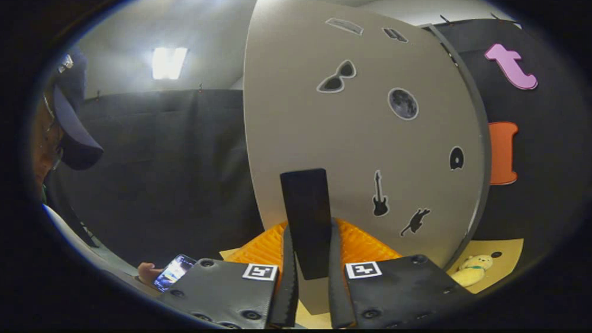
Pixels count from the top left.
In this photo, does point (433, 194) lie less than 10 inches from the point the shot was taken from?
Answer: Yes
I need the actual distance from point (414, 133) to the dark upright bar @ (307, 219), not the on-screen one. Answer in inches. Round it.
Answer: 6 inches
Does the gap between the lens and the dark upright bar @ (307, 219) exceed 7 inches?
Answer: No
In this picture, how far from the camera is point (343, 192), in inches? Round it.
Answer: 6 inches
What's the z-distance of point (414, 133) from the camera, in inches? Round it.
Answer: 7 inches
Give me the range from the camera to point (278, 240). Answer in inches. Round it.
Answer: 4 inches
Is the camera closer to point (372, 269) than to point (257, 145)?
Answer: Yes
